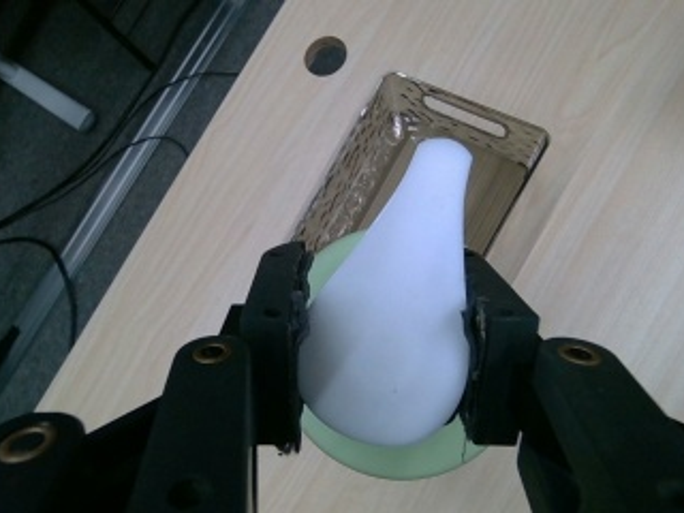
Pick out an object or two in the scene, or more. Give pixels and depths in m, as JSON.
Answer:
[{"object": "bin", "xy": [355, 172], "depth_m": 0.471}]

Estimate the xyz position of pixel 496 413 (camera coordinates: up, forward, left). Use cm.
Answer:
(-2.8, 8.4, -2.8)

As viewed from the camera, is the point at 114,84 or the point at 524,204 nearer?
the point at 524,204

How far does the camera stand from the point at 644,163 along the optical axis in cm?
43.2

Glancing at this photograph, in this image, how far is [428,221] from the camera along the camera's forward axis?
10.0 centimetres

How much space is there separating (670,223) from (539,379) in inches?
17.18

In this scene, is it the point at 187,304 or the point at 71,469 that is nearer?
the point at 71,469

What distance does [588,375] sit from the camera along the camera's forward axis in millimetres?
67

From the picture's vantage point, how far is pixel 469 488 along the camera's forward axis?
16.48 inches

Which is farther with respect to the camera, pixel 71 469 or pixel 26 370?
pixel 26 370

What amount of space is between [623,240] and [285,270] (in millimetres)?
423

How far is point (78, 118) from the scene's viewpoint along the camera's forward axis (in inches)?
51.78

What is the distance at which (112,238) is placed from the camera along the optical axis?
1277 millimetres

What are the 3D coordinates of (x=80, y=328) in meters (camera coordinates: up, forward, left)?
(-0.197, 1.246, 0.720)

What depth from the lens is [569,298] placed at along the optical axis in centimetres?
42.6

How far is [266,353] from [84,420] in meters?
0.54

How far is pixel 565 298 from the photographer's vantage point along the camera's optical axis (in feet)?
1.40

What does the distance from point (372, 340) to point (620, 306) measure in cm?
40.7
